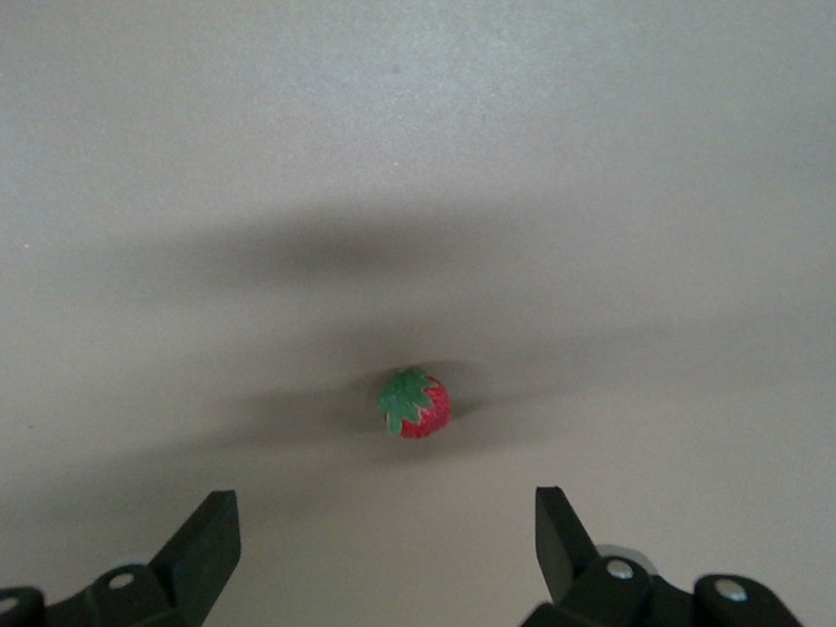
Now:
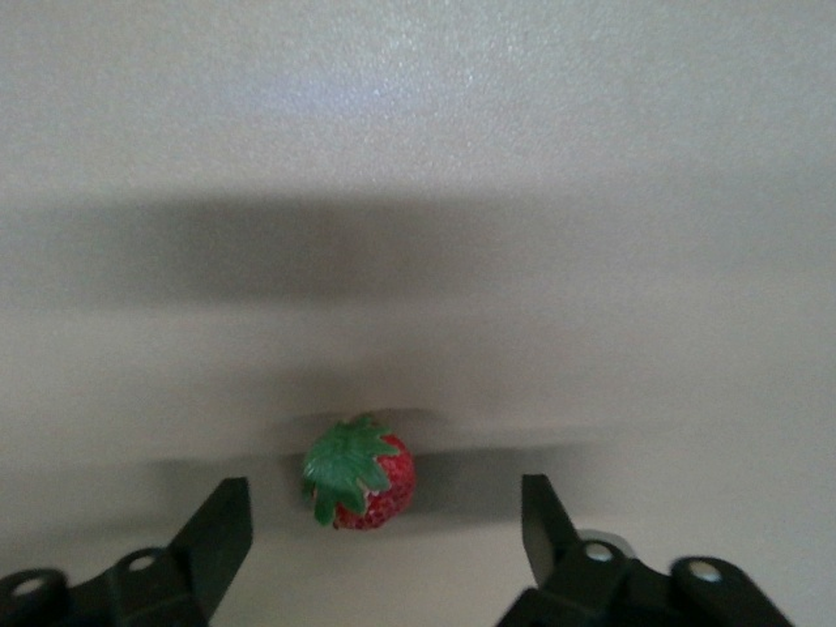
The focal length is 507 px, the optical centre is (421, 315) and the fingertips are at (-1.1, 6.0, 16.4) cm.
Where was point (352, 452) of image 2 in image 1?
[408, 388]
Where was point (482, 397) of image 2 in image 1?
[507, 351]
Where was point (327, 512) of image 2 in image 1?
[395, 425]
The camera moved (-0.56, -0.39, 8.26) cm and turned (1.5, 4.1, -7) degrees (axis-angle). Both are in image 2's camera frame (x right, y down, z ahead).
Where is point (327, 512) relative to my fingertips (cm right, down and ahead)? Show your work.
Same point in image 1: (395, 425)
Lens distortion: small
Without the rotation = (395, 425) rotated by (-1.5, -4.1, 7) degrees = (344, 434)
Disparity in y = 434 - 512 = -78 px
Pixels from centre = 434 - 315 = 119 px
Depth = (focal length · move down - pixels from centre · move ahead) / disparity = (507 · (-0.39) - 119 · 8.26) / (-78) = (-197.73 - 982.94) / (-78) = -1180.67 / (-78) = 15.1 cm
Right of the camera = (x - centre x) · depth / focal length = (327 - 421) · 15.1 / 507 = -2.8 cm
Down from the camera = (y - centre y) · depth / focal length = (512 - 315) · 15.1 / 507 = 5.9 cm
Offset = (right, down, depth) - fingertips = (-2.8, 5.9, 15.1) - (-1.1, 6.0, 16.4) = (-1.7, -0.1, -1.3) cm
Between the fingers? yes
